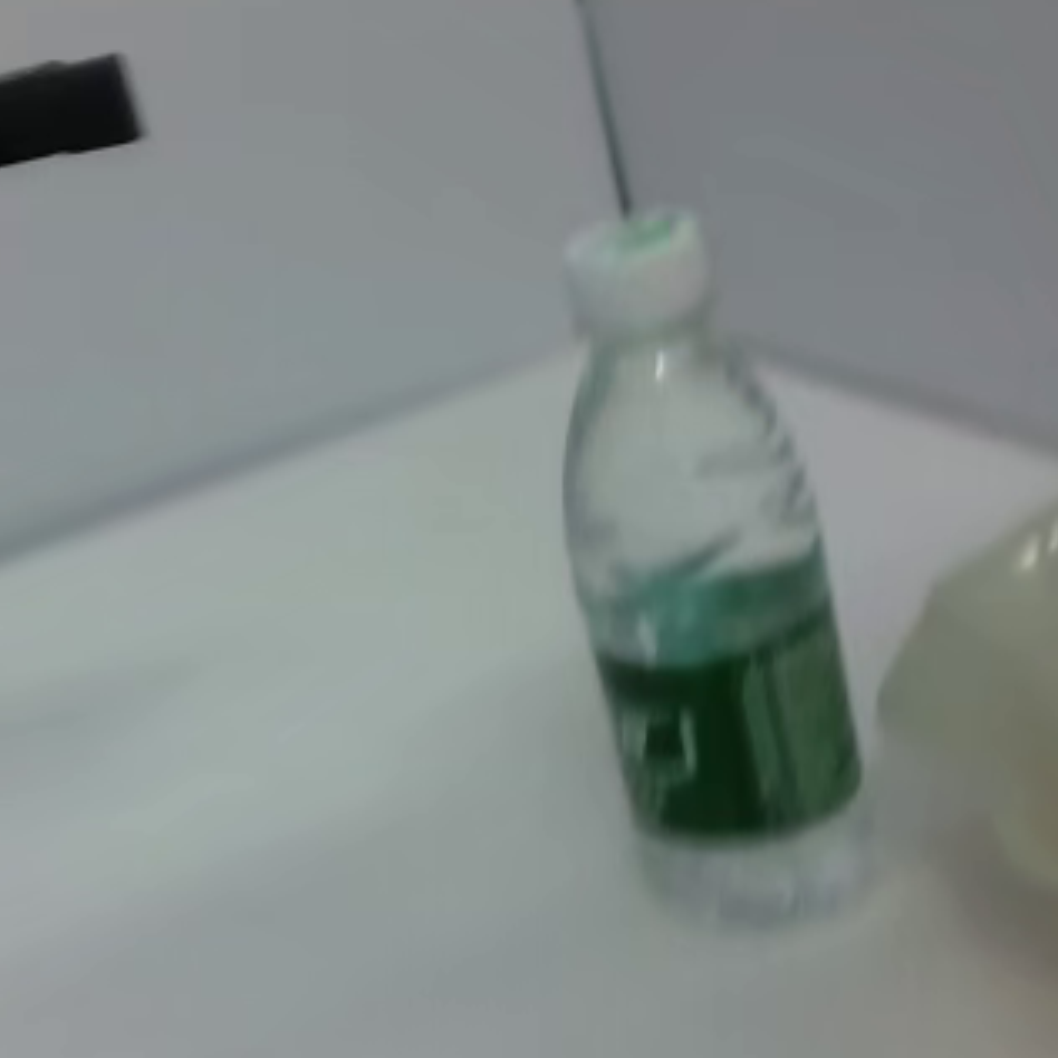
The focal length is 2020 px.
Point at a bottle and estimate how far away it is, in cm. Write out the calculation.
Position in the image: (714, 634)
Edge pixels: (631, 220), (771, 922)
Apparent span = sqrt((771 - 631)**2 + (922 - 220)**2) = 716 px
Physical span ~ 17.6 cm
Depth = focal length * physical span / apparent span = 2020 * 17.6 / 716 = 49.7 cm
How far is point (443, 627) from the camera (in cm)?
72.0
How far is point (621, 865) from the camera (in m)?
0.552
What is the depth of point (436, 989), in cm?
52.1
